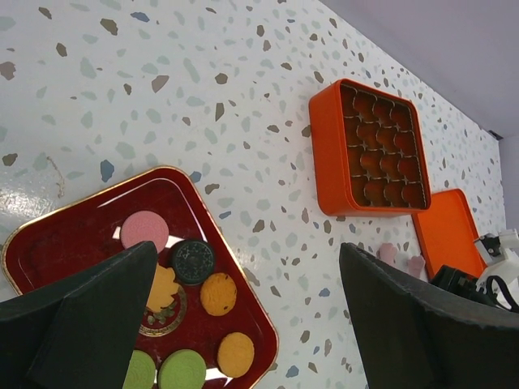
> Rotate the picture 90 degrees clockwise: which edge, top or bottom, is the red tray near (73, 238) now closer to?
Top.
> Suppose the green cookie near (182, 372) stays put and the gripper edges left from the camera's view. Does the gap between them shrink?
Yes.
> Quick one, camera's view: which side of the green cookie is farther from the gripper, left or right?
Left.
